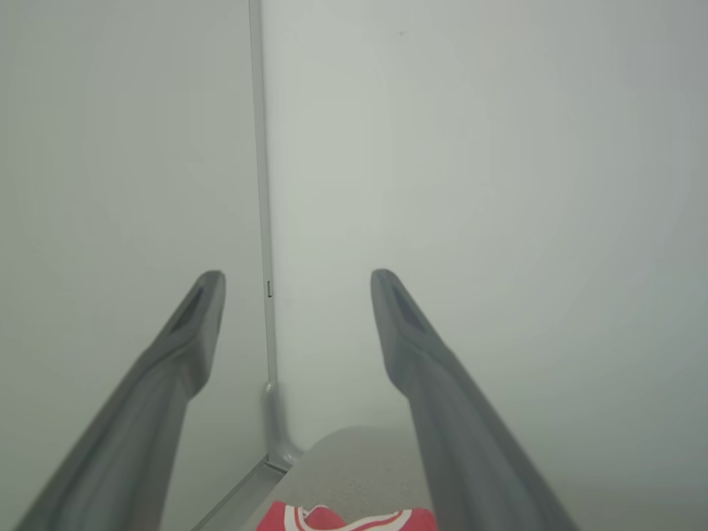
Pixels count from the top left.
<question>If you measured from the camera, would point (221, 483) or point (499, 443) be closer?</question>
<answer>point (499, 443)</answer>
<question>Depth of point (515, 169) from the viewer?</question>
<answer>55 cm</answer>
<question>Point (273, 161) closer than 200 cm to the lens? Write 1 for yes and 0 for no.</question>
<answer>1</answer>
